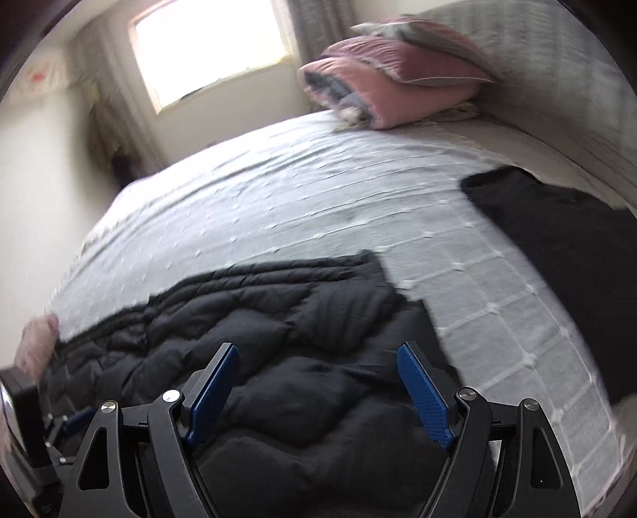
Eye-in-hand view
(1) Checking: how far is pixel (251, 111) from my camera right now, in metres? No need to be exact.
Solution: 1.91 metres.
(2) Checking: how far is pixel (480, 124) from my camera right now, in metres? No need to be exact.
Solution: 0.66 metres.
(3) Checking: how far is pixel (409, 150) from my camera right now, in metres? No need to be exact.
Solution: 0.54 metres.
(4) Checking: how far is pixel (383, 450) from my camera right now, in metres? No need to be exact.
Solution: 0.14 metres.
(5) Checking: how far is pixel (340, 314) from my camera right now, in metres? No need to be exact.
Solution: 0.23 metres.
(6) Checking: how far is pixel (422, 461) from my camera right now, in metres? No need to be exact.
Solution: 0.13 metres.
